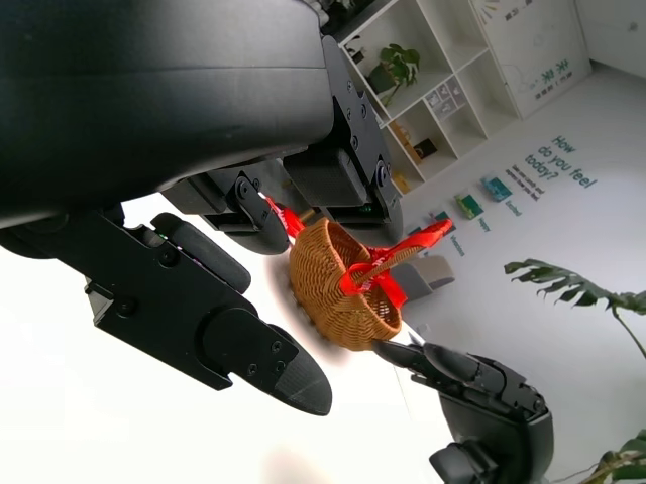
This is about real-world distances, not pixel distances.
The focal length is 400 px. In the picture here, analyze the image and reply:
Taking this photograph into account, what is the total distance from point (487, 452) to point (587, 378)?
2405 mm

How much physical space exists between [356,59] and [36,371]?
3.73 m

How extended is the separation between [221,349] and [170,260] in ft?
0.08

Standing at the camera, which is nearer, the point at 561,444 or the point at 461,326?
the point at 561,444

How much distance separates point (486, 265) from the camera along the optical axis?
3032 mm

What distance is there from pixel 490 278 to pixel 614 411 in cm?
112.0

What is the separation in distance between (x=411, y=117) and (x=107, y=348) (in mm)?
3856

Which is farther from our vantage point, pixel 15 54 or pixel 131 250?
pixel 131 250

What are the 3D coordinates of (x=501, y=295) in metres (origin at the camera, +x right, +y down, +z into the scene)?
(1.217, 0.381, 2.814)

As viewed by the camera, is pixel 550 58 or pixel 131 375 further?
pixel 550 58

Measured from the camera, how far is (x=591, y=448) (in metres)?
2.02

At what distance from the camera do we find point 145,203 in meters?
0.41

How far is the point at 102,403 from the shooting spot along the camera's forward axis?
249 millimetres

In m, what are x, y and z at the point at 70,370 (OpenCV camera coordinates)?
(-0.160, 0.080, 0.245)

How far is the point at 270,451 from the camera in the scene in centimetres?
34.6

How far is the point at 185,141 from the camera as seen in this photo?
66mm

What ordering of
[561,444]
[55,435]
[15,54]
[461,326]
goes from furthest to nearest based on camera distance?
[461,326] > [561,444] > [55,435] > [15,54]

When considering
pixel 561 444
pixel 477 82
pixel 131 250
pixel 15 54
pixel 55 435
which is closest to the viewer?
pixel 15 54

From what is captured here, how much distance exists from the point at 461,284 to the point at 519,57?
2.04 m

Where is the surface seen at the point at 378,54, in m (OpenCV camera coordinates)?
(0.437, -1.657, 3.520)

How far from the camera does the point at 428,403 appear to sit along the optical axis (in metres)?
0.78

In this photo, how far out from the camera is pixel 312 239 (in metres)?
0.56

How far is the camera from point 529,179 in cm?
325.7
